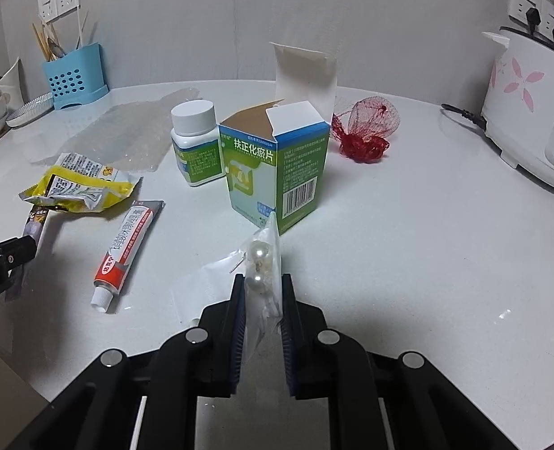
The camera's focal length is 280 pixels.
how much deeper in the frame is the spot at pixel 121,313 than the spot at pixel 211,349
Roughly 2.9 inches.
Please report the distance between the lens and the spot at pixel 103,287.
Roughly 5.7 inches.
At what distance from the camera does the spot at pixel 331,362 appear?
Roughly 2.7 inches.
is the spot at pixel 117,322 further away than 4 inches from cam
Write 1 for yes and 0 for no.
1
